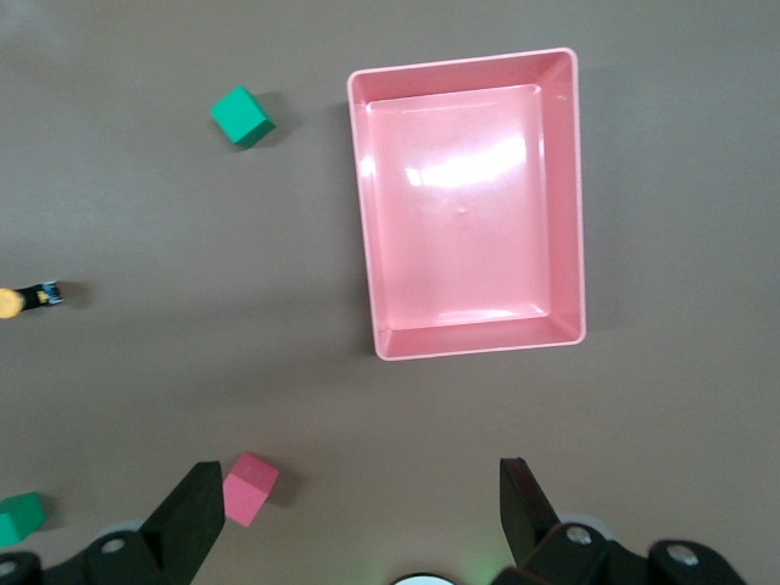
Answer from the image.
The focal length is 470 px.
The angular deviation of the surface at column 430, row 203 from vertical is 90 degrees.
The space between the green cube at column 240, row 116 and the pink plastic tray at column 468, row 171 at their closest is 0.103 metres.
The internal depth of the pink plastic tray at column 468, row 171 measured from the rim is 0.095 metres.
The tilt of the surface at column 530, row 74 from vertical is 4 degrees.
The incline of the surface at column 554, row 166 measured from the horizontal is 84 degrees.
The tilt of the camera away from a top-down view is 11 degrees.
